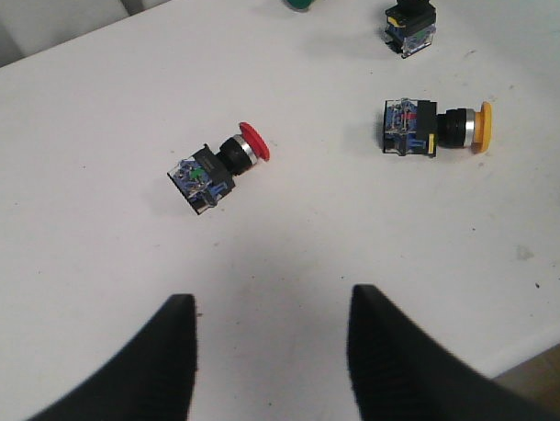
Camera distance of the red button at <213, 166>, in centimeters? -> 34.0 cm
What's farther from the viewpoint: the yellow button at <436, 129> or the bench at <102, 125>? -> the bench
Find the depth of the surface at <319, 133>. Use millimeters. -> 379 mm
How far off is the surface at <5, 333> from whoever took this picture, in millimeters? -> 337 mm
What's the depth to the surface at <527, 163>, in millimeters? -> 338 mm
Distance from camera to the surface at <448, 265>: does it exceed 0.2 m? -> yes
